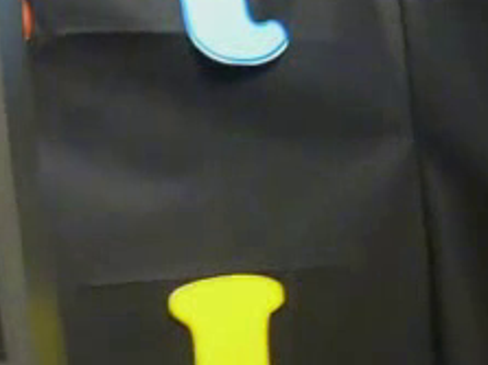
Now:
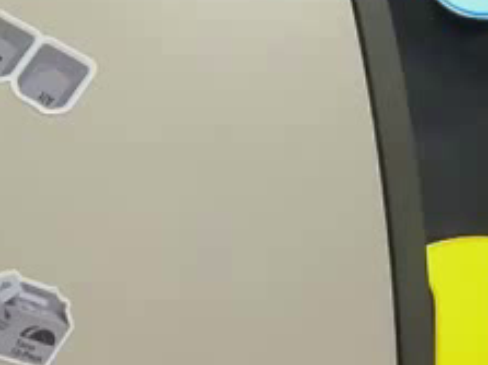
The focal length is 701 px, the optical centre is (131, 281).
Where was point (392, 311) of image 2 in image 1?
out of view
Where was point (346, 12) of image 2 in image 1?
out of view
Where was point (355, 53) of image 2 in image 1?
out of view
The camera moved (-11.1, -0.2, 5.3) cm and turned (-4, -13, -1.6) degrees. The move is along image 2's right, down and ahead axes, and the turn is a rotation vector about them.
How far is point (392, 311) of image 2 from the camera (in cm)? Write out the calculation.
Same point in image 1: out of view, so can't triangulate
Depth ≈ 29.3 cm
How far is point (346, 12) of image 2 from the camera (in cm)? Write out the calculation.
Same point in image 1: out of view, so can't triangulate
Depth ≈ 28.9 cm
